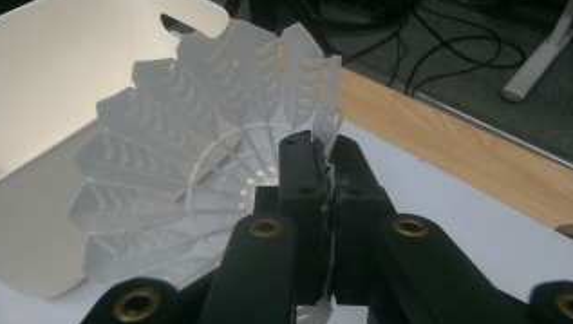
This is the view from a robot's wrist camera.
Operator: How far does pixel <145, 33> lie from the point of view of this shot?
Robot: Approx. 424 millimeters.
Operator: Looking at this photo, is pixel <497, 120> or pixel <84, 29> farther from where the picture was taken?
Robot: Pixel <497, 120>.
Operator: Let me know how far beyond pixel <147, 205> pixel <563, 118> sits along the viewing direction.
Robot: Approx. 1115 millimeters.
